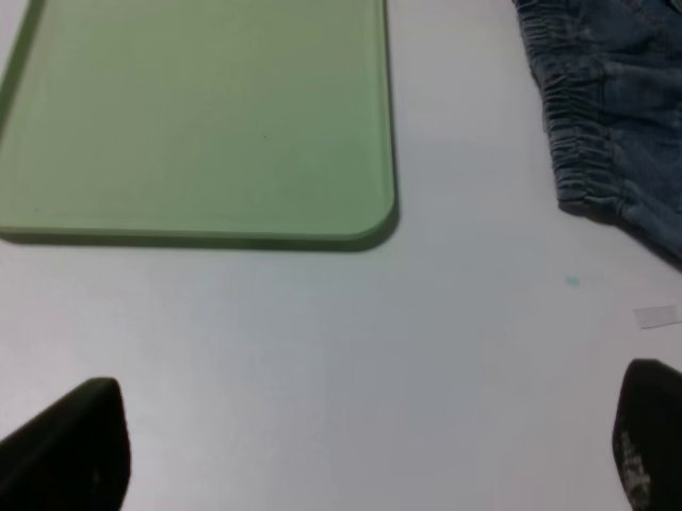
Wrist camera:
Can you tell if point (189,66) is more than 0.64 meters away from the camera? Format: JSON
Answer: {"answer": false}
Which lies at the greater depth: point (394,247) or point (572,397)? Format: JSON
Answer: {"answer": "point (394,247)"}
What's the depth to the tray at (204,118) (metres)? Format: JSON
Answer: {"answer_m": 0.381}
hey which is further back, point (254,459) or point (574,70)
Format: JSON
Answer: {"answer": "point (574,70)"}
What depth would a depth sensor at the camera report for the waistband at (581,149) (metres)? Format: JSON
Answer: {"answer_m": 0.377}
